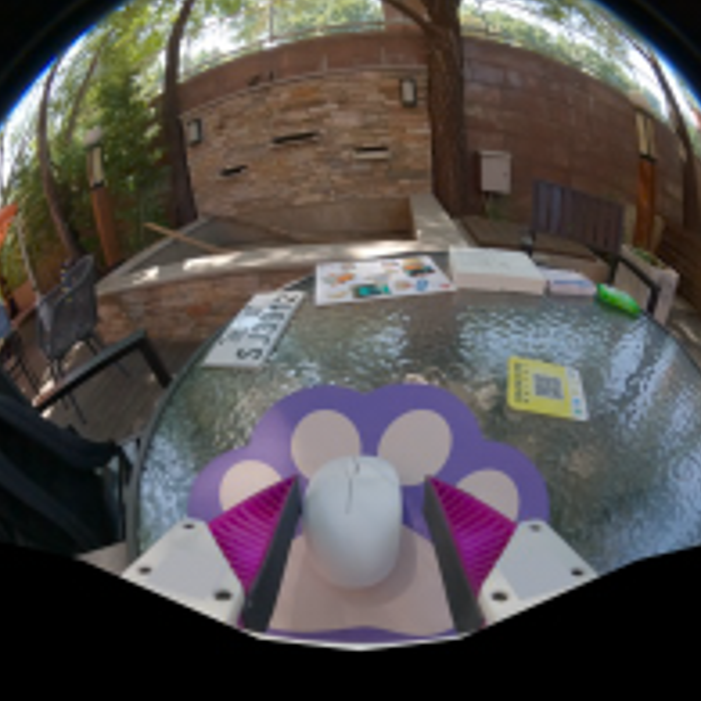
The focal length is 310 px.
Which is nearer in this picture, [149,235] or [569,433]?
[569,433]

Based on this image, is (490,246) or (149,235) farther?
(149,235)

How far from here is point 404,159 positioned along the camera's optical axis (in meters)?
2.56

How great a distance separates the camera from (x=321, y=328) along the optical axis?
0.40m

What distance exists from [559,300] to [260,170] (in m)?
3.22

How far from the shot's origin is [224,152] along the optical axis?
2.64 m

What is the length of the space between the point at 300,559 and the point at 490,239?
241.4cm

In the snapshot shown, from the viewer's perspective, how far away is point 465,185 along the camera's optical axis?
2.67 meters

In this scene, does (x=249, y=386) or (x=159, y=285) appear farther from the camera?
(x=159, y=285)

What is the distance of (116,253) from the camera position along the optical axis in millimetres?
2507

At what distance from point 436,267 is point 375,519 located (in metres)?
0.46

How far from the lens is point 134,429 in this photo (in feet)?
4.05

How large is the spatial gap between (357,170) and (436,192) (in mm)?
786

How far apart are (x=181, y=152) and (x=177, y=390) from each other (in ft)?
11.92

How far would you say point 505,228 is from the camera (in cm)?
234.2

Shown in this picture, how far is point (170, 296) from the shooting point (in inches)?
63.12

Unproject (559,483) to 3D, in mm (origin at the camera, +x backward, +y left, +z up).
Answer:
(-192, -165, -104)

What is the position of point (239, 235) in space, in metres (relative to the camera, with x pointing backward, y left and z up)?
(-3.236, 1.260, 1.308)

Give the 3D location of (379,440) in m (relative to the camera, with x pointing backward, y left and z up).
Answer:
(-0.250, -0.023, -0.073)

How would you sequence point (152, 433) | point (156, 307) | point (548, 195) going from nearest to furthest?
point (152, 433), point (548, 195), point (156, 307)

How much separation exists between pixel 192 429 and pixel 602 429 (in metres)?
0.40

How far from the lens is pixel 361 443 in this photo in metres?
0.25

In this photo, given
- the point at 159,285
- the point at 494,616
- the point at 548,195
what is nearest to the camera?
the point at 494,616
